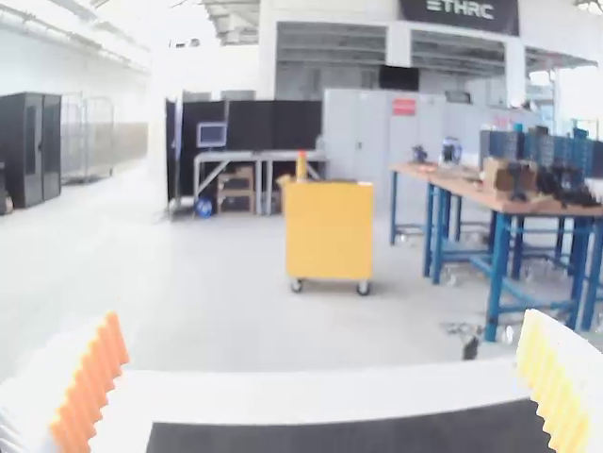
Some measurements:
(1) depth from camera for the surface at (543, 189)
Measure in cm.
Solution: 284.3 cm
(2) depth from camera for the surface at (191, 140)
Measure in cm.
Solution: 526.5 cm
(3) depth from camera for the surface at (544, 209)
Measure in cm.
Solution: 255.7 cm
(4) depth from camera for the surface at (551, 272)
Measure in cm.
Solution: 365.9 cm
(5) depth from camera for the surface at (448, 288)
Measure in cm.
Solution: 347.8 cm
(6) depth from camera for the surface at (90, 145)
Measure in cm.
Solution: 631.1 cm
